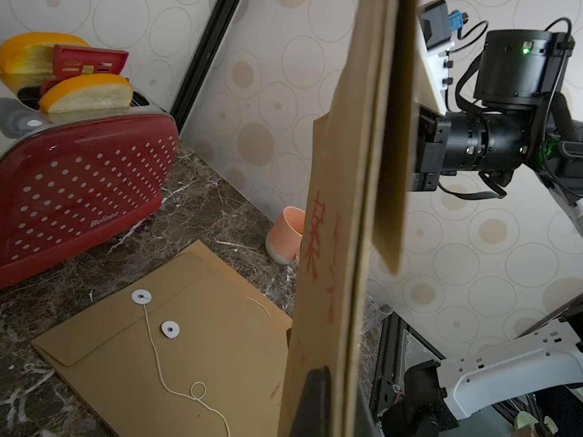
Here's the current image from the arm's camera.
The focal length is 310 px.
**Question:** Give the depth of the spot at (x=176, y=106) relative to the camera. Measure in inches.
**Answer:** Estimated at 32.8 inches.

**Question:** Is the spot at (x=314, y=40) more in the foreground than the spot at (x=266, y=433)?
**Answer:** Nope

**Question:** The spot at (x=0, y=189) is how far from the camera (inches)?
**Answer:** I'd estimate 12.7 inches.

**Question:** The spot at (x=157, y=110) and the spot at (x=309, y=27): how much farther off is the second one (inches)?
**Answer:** 8.4 inches.

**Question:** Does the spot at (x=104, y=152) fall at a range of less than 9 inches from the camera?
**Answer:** Nope

